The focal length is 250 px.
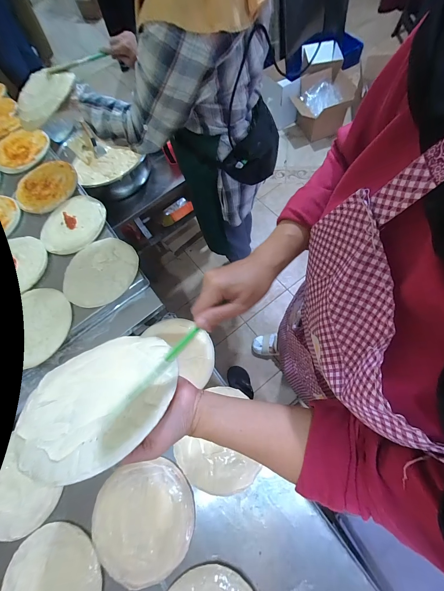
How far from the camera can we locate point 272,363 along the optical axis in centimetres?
127.7

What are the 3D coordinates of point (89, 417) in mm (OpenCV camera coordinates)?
(-146, 134, 280)

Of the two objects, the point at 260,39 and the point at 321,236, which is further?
the point at 260,39

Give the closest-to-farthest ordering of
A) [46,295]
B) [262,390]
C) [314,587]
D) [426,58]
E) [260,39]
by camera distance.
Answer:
[426,58]
[314,587]
[260,39]
[46,295]
[262,390]

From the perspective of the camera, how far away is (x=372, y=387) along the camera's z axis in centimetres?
16.9

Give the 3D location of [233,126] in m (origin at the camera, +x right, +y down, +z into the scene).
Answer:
(0.028, -0.416, 0.625)

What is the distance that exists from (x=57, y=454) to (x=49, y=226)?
2.371 ft

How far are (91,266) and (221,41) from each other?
21.83 inches

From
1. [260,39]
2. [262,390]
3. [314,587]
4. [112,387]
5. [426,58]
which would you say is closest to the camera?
[426,58]

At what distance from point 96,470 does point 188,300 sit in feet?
3.99

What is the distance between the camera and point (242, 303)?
30.3cm

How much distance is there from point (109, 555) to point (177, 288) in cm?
113.5

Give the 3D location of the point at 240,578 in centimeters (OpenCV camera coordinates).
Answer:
(3.3, 51.9, 46.7)

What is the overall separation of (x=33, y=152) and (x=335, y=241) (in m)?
1.14

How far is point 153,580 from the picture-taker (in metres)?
0.47

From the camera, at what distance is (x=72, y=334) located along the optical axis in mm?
634

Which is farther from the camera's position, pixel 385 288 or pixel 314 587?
pixel 314 587

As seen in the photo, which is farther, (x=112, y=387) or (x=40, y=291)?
(x=40, y=291)

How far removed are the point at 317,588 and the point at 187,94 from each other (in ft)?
3.13

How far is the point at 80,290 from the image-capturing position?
2.113 ft

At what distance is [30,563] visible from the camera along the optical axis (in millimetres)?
501

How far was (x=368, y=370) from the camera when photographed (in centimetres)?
17.7

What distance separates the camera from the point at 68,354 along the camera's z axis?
24.57 inches
